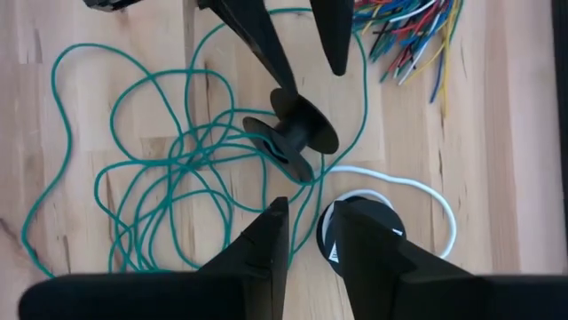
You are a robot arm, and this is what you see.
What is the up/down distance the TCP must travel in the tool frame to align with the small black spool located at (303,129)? 0.8 cm up
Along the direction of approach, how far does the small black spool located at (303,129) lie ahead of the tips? 9.1 cm
